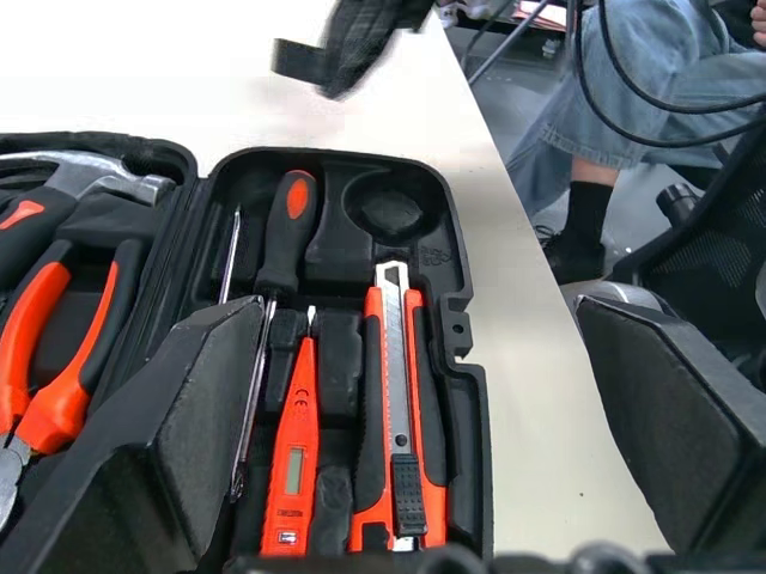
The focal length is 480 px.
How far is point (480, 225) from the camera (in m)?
0.29
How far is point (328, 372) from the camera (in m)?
0.20
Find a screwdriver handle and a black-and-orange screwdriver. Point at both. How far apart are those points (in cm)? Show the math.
Screwdriver handle: pixel (291, 221), depth ~ 24.2 cm
Black-and-orange screwdriver: pixel (296, 447), depth ~ 18.0 cm
Offset in the image plane ~ 9.6 cm
Depth offset = 24.2 - 18.0 = 6.2 cm
Distance = sqrt(offset in the image plane**2 + depth offset**2) = sqrt(9.6**2 + 6.2**2) = 11.4 cm
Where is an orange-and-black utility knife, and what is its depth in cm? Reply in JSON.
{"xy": [400, 481], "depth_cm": 17.6}
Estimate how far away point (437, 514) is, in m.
0.17
